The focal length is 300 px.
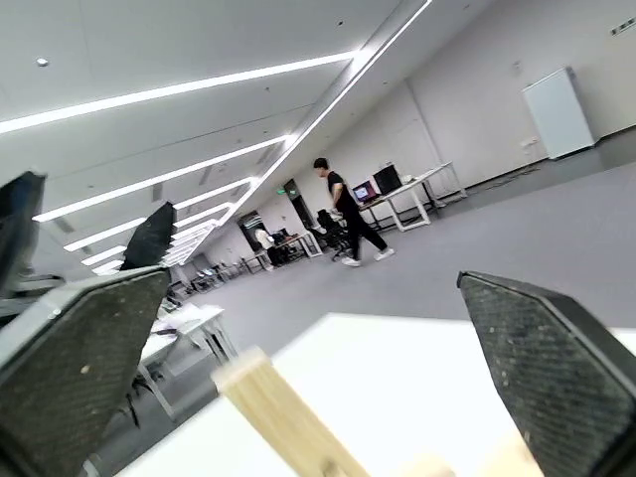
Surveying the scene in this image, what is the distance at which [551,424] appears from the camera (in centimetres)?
6.2

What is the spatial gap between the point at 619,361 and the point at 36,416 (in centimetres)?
10.0

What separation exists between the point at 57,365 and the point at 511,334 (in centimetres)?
9.6

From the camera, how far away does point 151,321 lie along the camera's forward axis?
0.087m

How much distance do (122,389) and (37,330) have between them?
0.102ft

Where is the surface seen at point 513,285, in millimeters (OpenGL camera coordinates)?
(47, -7, -73)

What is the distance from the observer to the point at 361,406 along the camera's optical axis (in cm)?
42.8

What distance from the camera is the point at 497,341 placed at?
7.8cm

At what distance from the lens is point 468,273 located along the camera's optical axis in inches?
3.68

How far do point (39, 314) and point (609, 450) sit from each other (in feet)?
0.340

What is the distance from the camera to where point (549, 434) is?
2.47 inches

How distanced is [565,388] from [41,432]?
97mm

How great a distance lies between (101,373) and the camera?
67mm

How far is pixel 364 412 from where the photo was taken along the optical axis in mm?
413

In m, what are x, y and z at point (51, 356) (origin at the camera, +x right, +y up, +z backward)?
(-0.048, -0.018, -0.054)

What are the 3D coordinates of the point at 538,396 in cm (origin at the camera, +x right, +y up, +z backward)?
(4.8, -3.0, -6.5)

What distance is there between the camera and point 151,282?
0.280 feet
